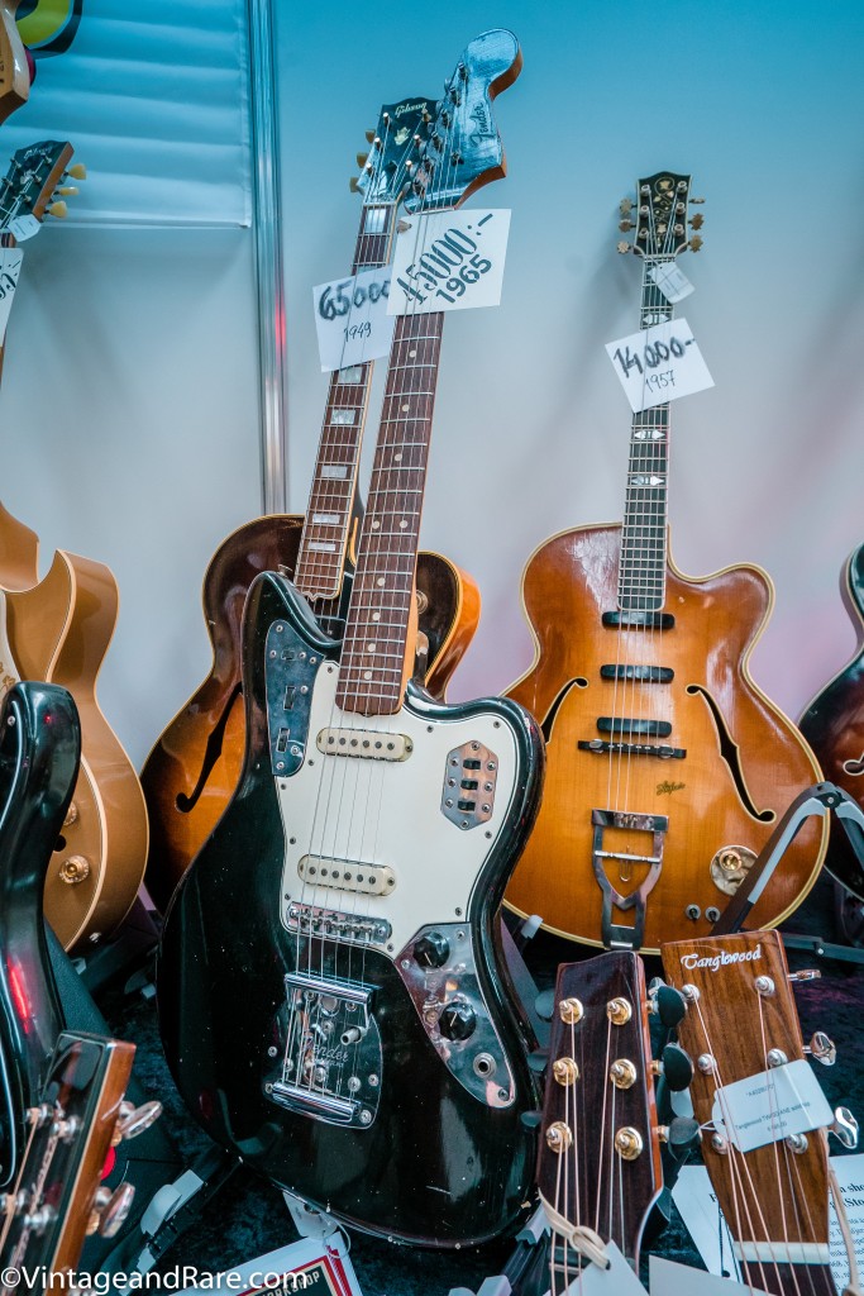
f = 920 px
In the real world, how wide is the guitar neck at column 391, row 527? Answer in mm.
51

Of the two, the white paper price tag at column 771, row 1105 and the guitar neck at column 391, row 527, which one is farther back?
guitar neck

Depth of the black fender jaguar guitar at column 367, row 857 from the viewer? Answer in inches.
28.8

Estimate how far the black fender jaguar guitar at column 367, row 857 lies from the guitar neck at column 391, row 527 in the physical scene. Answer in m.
0.305

